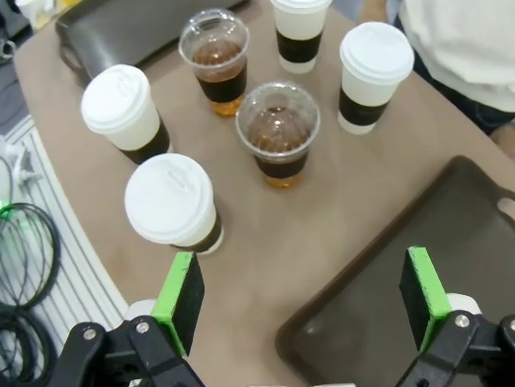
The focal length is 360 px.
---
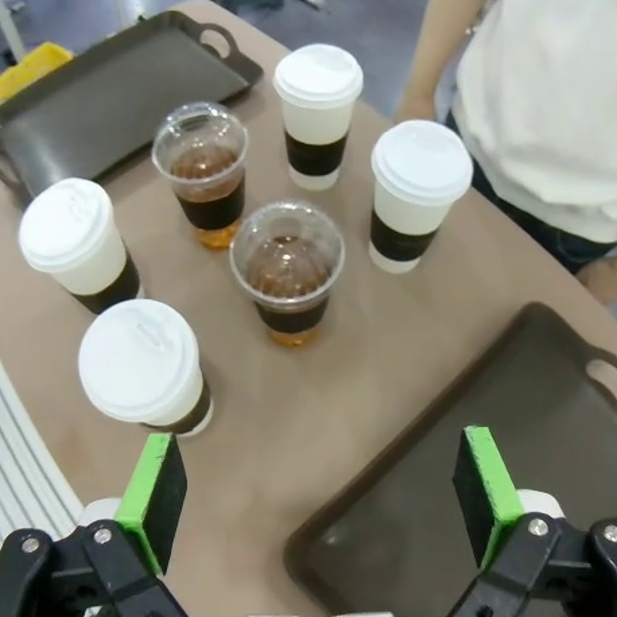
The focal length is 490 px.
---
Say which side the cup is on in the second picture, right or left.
right

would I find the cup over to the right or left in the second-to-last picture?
right

